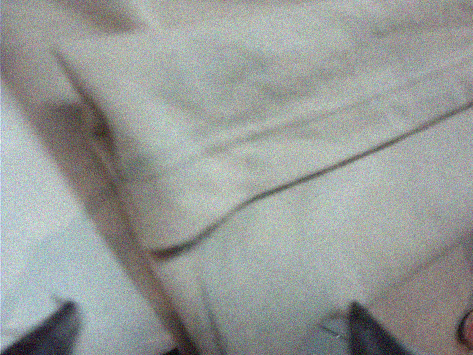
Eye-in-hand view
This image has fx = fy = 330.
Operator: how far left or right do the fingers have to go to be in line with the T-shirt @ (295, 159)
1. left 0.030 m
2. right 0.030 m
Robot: 2.
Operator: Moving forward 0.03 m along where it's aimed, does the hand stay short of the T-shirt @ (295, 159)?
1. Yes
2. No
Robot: 1.
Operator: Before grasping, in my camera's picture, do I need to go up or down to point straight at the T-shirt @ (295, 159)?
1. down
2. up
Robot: 2.
